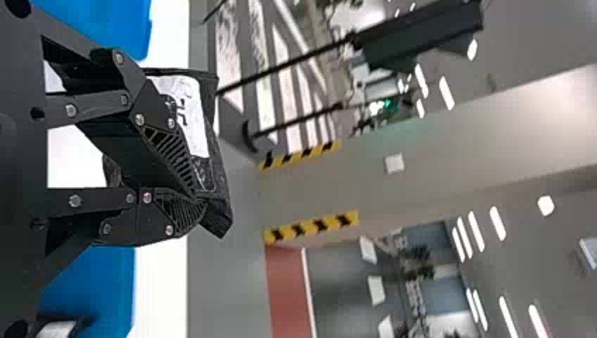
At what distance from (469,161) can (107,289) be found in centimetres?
230.2

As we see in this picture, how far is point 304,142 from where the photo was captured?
4543 millimetres

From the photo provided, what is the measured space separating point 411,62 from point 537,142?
1024 mm

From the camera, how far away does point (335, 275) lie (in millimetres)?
4188

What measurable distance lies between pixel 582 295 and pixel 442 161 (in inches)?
106.41

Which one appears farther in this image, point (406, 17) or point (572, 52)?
point (572, 52)

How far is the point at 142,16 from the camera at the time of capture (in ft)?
1.814

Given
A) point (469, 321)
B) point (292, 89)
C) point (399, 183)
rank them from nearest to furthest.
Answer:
1. point (399, 183)
2. point (292, 89)
3. point (469, 321)

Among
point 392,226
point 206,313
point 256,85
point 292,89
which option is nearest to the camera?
point 206,313

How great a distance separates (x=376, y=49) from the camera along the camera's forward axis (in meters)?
1.934

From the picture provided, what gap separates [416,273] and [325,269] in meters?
7.419

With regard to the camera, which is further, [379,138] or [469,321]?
[469,321]

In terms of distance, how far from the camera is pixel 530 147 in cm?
206.2

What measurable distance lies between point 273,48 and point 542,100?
337.5cm

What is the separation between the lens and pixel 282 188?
2.612 metres

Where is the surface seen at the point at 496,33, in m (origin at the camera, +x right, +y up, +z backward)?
(2.390, 1.666, -3.738)

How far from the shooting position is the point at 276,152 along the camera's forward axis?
3.378m

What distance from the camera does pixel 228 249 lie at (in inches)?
79.82

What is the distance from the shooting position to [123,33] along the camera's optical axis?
1.734ft

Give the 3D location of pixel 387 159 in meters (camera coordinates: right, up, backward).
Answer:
(0.662, 0.062, -2.377)

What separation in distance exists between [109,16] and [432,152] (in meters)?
2.188

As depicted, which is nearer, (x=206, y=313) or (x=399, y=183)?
(x=206, y=313)

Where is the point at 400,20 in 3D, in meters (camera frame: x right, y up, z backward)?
(0.603, 0.910, -1.874)
